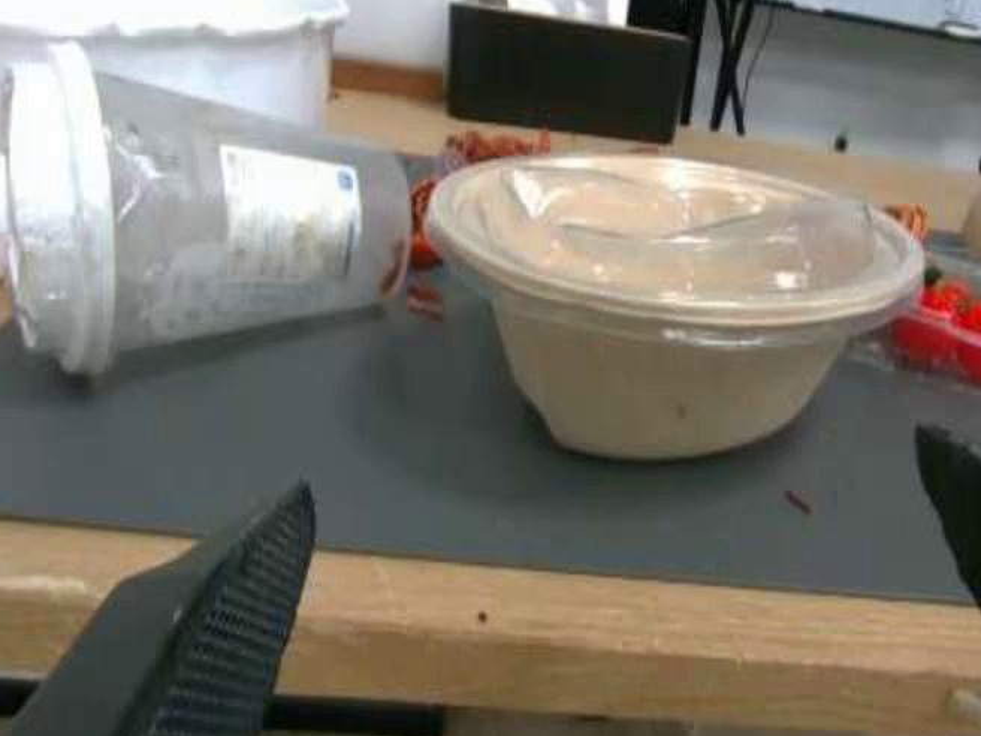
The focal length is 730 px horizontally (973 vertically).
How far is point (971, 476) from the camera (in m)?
0.104
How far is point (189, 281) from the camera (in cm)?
27.7
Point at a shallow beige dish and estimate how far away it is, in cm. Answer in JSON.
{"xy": [678, 299], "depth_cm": 22.1}
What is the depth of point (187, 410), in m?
0.280
